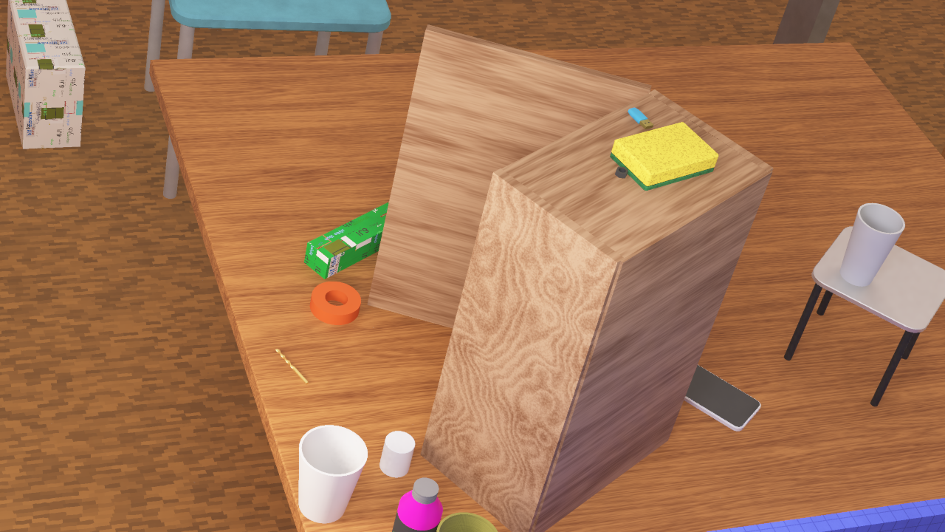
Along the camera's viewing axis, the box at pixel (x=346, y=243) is 245 cm out.
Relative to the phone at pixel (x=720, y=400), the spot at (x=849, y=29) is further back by 233 cm.
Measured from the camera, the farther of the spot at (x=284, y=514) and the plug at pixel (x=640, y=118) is the spot at (x=284, y=514).
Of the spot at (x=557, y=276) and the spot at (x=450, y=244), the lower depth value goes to the spot at (x=557, y=276).
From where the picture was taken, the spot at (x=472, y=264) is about 201 cm away.
